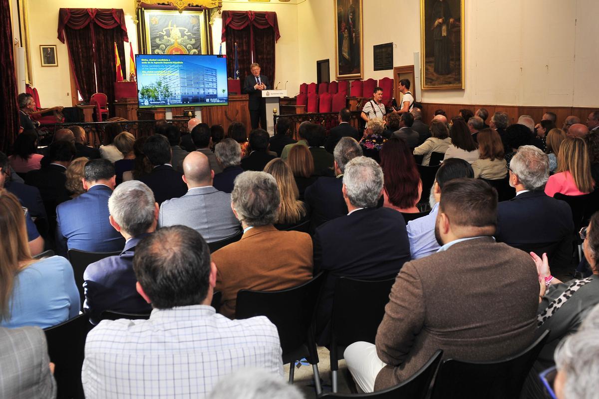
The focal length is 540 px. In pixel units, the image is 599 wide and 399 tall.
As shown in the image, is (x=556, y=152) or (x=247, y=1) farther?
(x=247, y=1)

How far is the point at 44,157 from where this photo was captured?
192 inches

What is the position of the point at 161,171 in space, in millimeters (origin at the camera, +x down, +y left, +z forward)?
(-240, 1183, 4645)

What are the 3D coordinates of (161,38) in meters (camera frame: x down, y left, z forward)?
(-4.55, 3.90, 15.36)

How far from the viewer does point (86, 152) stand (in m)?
6.12

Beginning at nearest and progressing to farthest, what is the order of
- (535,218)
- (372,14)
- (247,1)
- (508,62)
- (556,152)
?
(535,218), (556,152), (508,62), (372,14), (247,1)

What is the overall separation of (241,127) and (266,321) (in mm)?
5053

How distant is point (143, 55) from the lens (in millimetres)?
10938

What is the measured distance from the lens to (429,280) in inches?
69.5

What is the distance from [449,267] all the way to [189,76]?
10702 millimetres

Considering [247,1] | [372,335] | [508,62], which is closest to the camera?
[372,335]

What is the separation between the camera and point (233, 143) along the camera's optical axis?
481cm

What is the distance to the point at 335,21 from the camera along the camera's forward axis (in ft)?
50.2

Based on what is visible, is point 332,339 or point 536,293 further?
point 332,339

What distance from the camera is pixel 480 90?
1020cm

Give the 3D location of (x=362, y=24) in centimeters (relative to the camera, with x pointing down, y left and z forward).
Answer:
(-453, -164, 1405)

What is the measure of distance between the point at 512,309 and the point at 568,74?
24.6 ft

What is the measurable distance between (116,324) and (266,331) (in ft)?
1.42

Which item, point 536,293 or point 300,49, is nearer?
point 536,293

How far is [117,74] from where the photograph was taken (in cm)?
1469

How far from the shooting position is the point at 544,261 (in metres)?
2.39

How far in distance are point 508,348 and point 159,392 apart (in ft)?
3.80

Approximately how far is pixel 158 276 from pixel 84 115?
38.3ft
